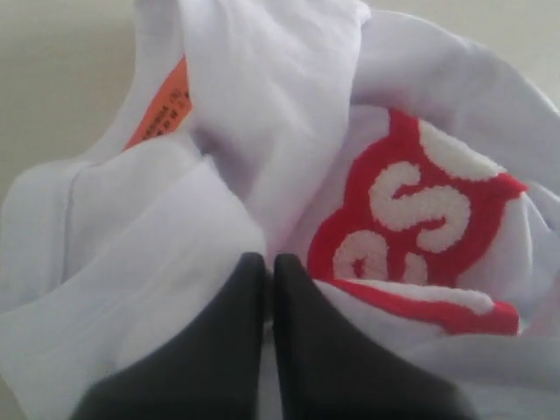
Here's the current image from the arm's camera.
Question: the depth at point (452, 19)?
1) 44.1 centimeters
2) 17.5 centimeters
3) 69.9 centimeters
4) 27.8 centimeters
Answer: 4) 27.8 centimeters

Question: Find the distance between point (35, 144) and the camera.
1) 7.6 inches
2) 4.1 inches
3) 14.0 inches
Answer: 1) 7.6 inches

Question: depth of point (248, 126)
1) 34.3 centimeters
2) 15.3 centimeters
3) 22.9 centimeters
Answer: 2) 15.3 centimeters

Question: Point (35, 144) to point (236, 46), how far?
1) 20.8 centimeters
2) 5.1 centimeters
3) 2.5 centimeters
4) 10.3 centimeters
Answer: 4) 10.3 centimeters

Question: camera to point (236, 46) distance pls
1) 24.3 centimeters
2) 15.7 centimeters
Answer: 2) 15.7 centimeters

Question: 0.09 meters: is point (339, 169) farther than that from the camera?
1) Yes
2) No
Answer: 1) Yes

